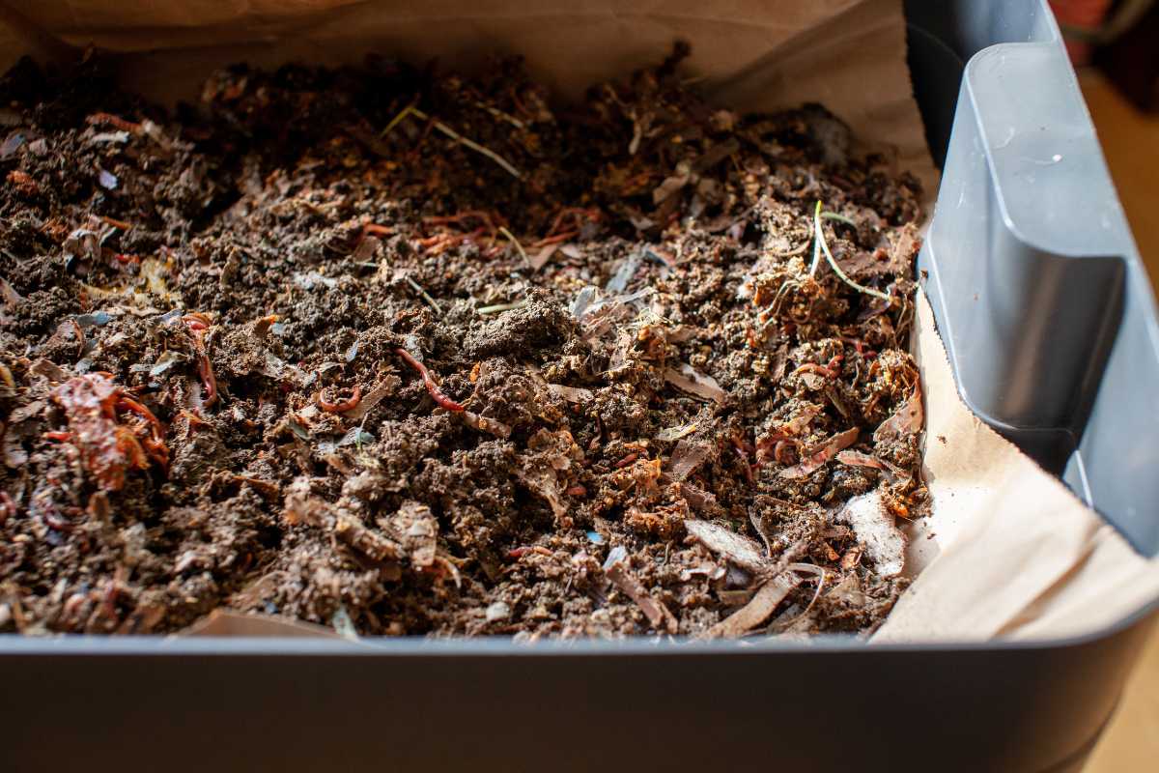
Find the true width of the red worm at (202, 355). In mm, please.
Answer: It measures about 4 millimeters.
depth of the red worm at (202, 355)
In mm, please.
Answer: Looks like 527 millimeters.
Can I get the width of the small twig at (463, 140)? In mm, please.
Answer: Approximately 3 millimeters.
